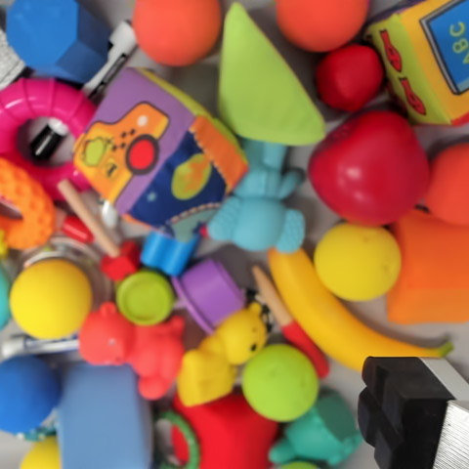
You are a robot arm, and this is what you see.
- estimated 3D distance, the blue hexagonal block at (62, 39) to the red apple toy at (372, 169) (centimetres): 22.0
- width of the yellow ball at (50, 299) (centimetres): 6.1
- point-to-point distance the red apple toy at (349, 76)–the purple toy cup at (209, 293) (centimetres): 18.4
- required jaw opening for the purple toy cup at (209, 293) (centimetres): 4.3
